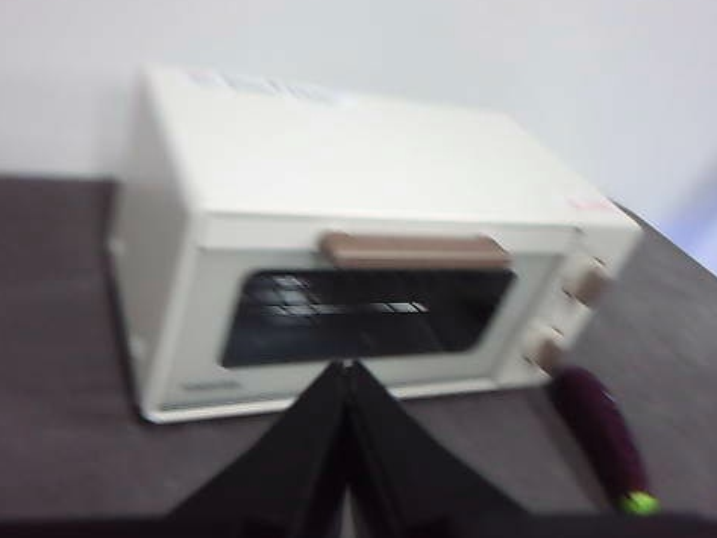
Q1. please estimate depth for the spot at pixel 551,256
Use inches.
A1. 20.8

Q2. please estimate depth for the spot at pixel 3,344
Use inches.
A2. 20.5

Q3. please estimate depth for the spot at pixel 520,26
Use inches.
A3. 34.3

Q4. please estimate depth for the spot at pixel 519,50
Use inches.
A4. 35.3

